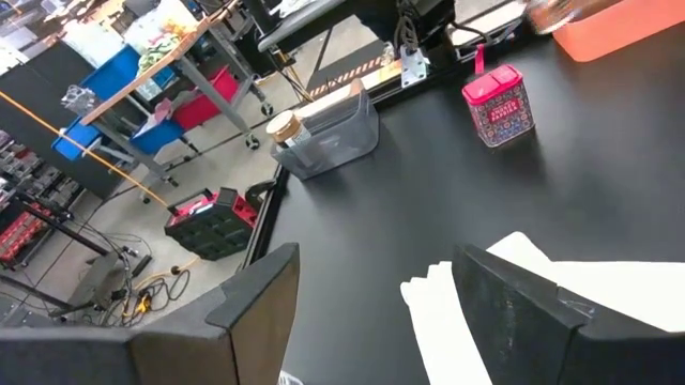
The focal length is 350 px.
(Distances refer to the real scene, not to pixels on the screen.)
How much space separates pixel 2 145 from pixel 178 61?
3.363 metres

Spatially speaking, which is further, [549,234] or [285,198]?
[285,198]

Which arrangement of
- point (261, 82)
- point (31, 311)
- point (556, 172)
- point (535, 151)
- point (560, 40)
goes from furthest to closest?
point (261, 82), point (31, 311), point (560, 40), point (535, 151), point (556, 172)

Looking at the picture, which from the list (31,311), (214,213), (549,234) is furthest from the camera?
(31,311)

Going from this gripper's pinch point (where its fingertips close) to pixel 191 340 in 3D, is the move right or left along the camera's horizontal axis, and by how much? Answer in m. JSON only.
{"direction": "left", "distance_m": 0.031}

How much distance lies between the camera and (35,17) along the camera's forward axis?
4.054m

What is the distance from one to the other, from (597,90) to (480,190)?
0.199 metres

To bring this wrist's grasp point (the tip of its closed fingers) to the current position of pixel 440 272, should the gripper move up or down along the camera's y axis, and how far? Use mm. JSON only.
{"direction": "down", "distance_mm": 57}

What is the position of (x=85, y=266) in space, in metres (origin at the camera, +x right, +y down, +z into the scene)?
(-2.457, 0.670, 3.235)

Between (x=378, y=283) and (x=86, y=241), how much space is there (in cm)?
348.5

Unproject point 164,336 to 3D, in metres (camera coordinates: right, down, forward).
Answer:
(-0.021, 0.017, 0.041)

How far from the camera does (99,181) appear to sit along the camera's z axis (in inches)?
171.87

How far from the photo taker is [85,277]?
119.13 inches

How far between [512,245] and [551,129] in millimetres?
187

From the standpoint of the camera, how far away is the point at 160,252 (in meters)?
2.848

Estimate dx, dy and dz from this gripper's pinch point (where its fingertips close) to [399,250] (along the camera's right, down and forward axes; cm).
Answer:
(5.8, 5.1, 33.1)

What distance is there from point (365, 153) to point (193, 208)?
1.710m

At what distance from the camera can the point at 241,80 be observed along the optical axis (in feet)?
10.798

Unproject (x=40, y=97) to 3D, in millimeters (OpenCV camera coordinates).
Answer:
(-3271, -1050, 3673)

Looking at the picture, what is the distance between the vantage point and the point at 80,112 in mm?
2989

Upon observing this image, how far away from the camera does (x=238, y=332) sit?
0.198 feet

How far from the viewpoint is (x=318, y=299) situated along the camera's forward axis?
462 millimetres

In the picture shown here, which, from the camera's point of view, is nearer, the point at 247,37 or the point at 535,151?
the point at 535,151

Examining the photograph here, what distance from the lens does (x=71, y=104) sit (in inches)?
114.29

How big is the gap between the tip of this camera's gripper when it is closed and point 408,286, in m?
0.264

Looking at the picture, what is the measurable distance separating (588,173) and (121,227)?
4330 millimetres

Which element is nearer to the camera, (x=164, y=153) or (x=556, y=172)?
(x=556, y=172)
